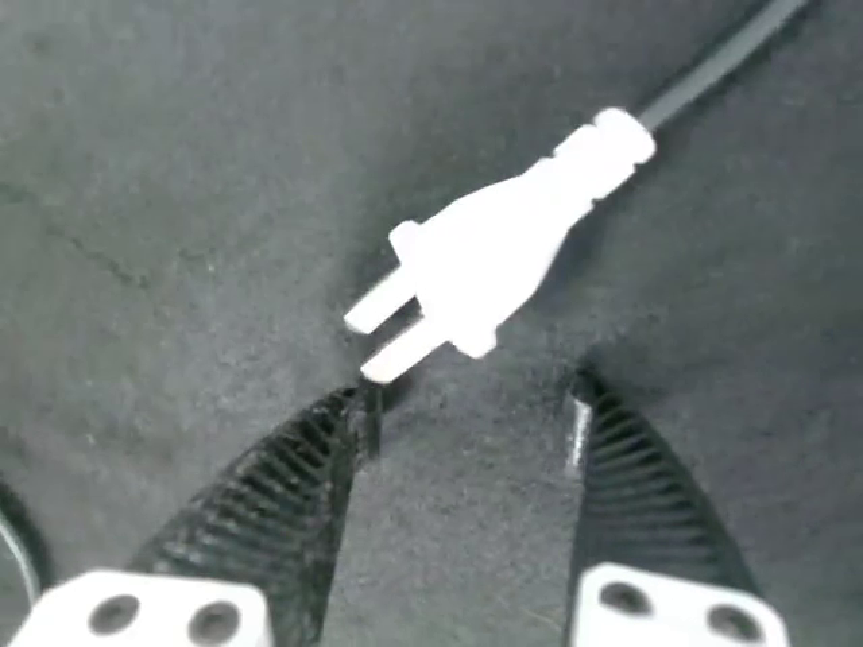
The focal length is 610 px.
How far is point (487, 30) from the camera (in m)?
0.089
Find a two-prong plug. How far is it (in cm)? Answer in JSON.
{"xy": [492, 258], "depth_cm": 9.4}
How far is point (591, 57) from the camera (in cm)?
9.0
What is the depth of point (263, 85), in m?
0.095
